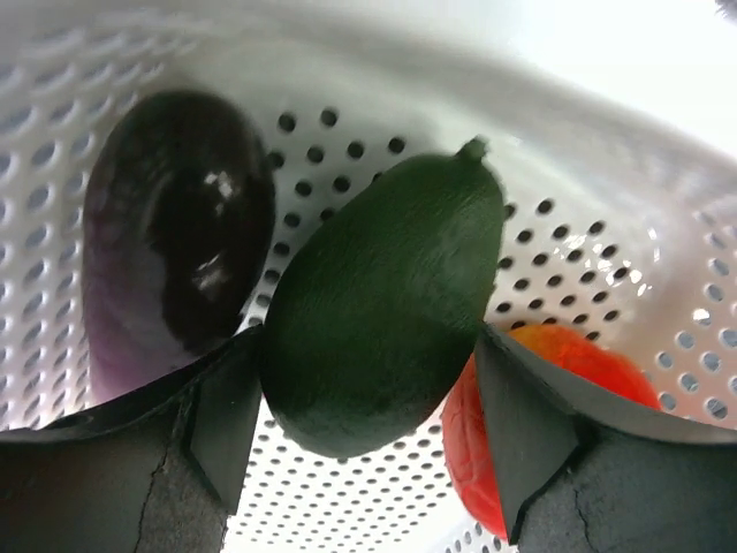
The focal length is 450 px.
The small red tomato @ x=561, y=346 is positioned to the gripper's right.
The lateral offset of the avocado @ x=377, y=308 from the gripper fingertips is 2 millimeters right.
